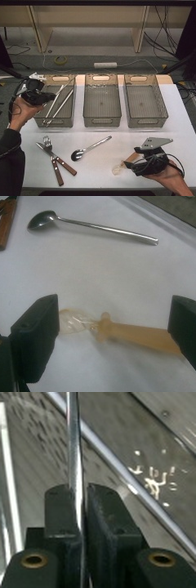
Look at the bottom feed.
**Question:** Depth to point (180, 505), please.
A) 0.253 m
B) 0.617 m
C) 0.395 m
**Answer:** A)

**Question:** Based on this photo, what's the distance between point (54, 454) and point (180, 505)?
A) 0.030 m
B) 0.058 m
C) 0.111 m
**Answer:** C)

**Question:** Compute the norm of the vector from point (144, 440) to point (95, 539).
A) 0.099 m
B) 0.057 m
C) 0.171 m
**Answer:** C)

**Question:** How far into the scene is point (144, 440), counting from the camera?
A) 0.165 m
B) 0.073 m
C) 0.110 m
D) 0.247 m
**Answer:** D)

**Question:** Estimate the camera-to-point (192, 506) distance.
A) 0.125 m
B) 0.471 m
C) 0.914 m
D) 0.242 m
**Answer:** D)

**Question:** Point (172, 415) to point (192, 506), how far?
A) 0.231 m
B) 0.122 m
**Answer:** B)

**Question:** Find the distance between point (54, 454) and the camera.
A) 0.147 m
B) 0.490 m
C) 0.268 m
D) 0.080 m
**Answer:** C)

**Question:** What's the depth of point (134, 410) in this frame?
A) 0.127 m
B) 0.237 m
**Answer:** B)

